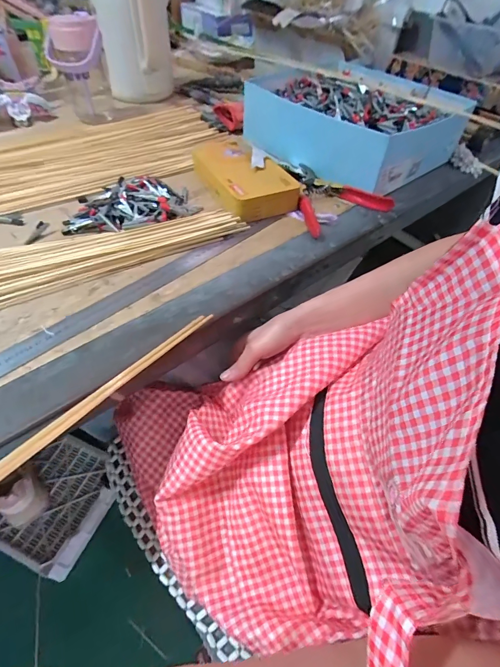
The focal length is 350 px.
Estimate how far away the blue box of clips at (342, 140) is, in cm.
65.2
